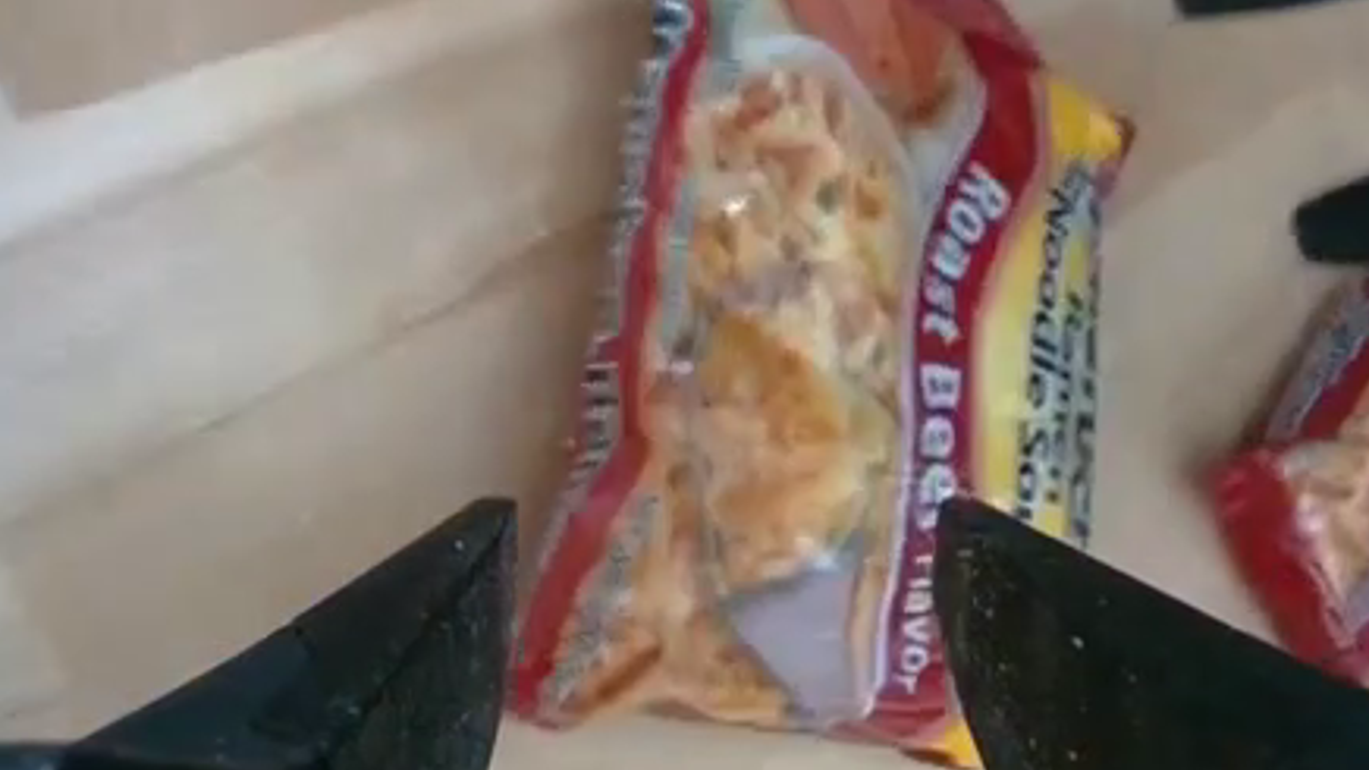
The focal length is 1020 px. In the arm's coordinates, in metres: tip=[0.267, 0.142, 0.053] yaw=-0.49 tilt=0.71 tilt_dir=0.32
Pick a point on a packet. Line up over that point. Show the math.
Packet: at (839, 375)
Spot straight below the gripper: (577, 531)
Offset right in the picture ~ 0.036 m
Offset up in the picture ~ 0.022 m
Picture right, in the arm's axes = (cos(yaw), sin(yaw)) = (cos(-0.49), sin(-0.49)) = (0.882, -0.471)
Picture up, in the arm's axes = (-sin(yaw), cos(yaw)) = (0.471, 0.882)
Move = offset right * picture right + offset up * picture up = 0.036 * (0.882, -0.471) + 0.022 * (0.471, 0.882) = (0.042, 0.002) m
Goal = tip + move = (0.267, 0.142) + (0.042, 0.002) = (0.309, 0.144) m
Distance to move = sqrt(0.042**2 + 0.002**2) = 0.042 m
Lined up already (within 0.02 m)? 0.042 >= 0.02, so no
